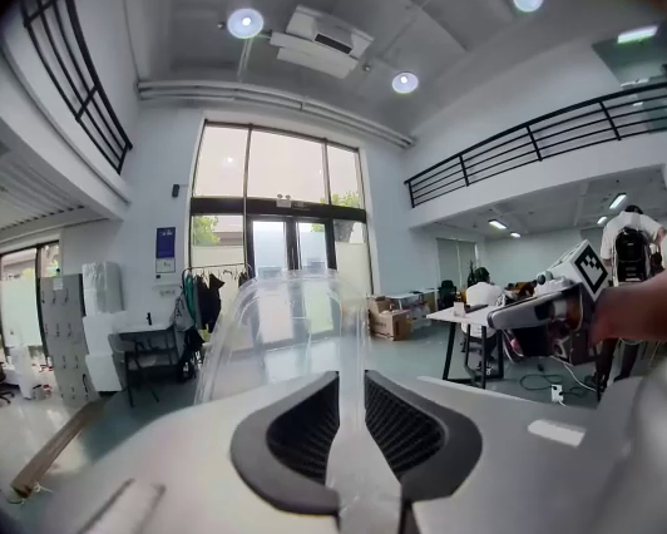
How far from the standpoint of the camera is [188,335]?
221.4cm

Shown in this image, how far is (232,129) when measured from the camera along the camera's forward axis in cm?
322.6

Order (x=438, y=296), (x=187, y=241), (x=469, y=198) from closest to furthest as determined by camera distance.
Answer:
1. (x=187, y=241)
2. (x=469, y=198)
3. (x=438, y=296)

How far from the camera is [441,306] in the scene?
4510 millimetres

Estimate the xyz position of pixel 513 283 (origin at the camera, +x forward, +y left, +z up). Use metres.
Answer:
(4.606, -5.826, -0.468)

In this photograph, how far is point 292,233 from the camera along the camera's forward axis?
11.760ft

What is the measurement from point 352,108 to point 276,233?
3.513 meters

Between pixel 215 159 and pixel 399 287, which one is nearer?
pixel 215 159

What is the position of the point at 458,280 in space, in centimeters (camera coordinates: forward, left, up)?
(538.8, -405.1, -39.0)

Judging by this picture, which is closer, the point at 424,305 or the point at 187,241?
the point at 187,241

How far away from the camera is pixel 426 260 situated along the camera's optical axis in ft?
15.620

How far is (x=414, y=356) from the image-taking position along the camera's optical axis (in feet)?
7.991

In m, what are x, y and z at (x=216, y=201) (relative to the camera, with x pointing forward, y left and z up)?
(2.954, 2.031, 1.154)

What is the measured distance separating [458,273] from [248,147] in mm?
6676

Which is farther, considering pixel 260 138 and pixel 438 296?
pixel 438 296

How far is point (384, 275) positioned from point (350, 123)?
358.0cm

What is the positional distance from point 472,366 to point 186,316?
375.8 centimetres

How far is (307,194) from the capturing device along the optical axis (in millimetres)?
3813

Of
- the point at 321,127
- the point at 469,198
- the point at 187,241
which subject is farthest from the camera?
the point at 321,127

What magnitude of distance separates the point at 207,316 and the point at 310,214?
101.23 inches

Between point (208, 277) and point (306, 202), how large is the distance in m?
2.282

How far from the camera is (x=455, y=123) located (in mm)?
3278

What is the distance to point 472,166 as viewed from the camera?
305.9cm
